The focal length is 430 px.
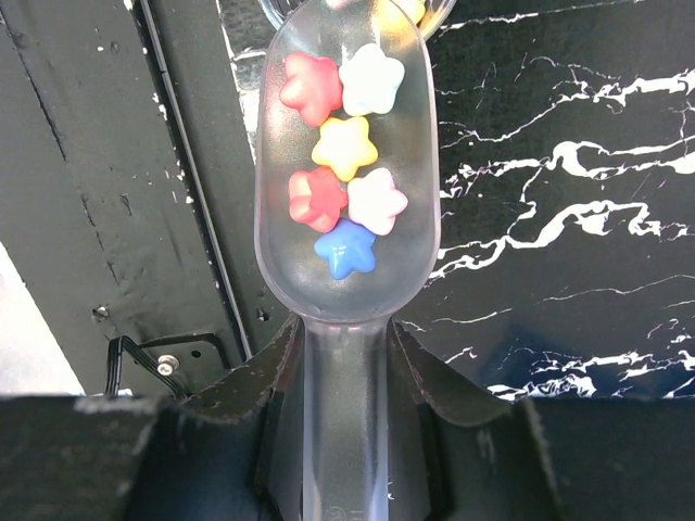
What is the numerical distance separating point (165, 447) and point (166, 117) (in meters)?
0.229

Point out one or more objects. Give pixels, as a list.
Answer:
- clear plastic scoop (348, 283)

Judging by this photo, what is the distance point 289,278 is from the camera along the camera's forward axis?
0.442 ft

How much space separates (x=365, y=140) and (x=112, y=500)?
0.119 meters

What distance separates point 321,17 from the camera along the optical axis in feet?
0.433

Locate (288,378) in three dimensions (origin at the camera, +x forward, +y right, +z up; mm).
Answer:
(89, -13, -24)

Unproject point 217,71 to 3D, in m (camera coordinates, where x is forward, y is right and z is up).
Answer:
(0.223, -0.071, 0.102)

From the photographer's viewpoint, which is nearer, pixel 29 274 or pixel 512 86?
pixel 512 86

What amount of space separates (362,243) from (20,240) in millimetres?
233

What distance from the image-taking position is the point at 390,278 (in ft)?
0.439

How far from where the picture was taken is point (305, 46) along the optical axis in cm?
13.3

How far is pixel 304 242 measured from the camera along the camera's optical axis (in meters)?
0.135

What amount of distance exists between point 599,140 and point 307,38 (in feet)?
0.627

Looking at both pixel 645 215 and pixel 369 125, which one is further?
pixel 645 215

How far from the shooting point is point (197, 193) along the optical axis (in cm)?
25.1

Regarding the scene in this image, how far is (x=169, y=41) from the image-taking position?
21.7 cm

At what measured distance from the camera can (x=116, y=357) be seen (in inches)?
11.27

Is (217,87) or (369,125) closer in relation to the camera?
(369,125)
